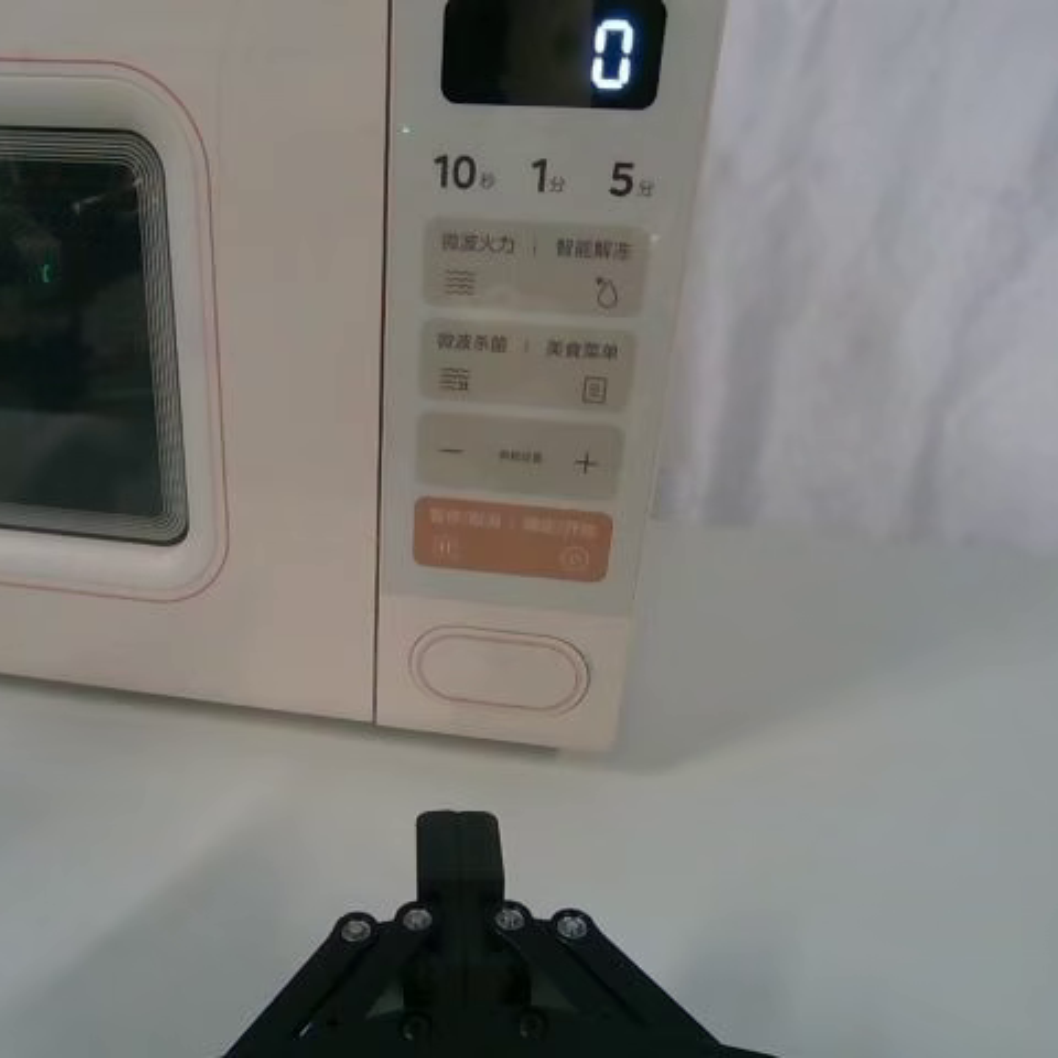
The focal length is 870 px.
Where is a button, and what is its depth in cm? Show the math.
Position in the image: (497, 666)
Edges: (410, 659), (590, 678)
Span in the image = √((590 - 410)² + (678 - 659)²) = 181 px
True span ≈ 5.8 cm
Depth = focal length × true span / span in the image = 870 × 5.8 / 181 = 27.9 cm
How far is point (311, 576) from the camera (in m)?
0.28
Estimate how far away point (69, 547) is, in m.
0.29
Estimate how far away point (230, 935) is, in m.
0.23
